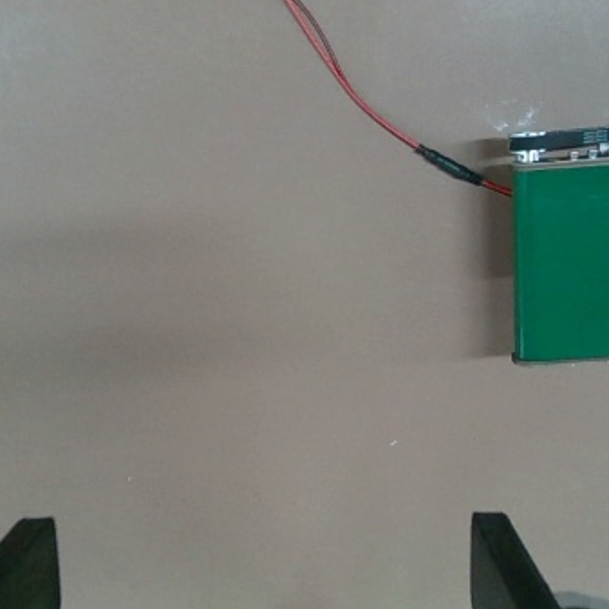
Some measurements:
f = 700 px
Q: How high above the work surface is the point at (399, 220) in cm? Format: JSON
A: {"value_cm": 0.0}
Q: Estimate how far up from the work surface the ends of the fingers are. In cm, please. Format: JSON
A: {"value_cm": 43.7}
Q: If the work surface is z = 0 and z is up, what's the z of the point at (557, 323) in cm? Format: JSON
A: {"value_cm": 7.0}
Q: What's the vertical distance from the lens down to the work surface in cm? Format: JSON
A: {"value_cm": 58.0}
